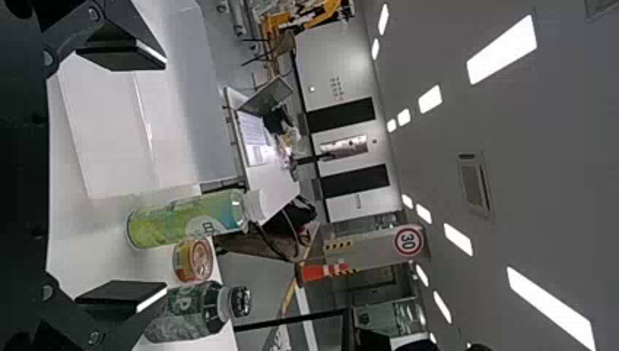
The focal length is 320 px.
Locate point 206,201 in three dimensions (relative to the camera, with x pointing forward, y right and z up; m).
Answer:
(0.407, -0.139, -0.035)

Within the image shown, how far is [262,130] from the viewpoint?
164.4cm

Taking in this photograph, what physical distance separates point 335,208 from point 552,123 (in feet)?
22.950

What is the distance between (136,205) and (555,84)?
9.581 feet

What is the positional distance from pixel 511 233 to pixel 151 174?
3.991 metres

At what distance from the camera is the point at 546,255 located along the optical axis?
9.603ft

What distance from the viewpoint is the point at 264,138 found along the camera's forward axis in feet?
5.518

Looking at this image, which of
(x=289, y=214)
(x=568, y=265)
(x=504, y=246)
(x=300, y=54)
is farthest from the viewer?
(x=300, y=54)

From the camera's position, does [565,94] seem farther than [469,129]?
No

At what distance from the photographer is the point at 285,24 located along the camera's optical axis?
5.286m

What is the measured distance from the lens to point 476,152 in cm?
395.0

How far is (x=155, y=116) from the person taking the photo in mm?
536

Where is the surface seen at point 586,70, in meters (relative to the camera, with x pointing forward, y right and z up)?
(2.085, 1.801, 0.683)

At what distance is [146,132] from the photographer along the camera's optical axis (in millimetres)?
350

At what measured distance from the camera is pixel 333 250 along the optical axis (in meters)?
7.965

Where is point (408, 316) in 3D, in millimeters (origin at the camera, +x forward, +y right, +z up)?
(9467, 2808, -4277)

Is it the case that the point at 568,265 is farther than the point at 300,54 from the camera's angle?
No

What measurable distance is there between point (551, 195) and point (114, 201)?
10.604 feet

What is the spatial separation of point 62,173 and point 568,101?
2933mm

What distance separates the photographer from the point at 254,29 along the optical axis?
209.06 inches

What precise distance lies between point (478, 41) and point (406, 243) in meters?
2.962

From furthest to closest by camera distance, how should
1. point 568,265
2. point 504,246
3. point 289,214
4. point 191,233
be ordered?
1. point 504,246
2. point 568,265
3. point 289,214
4. point 191,233
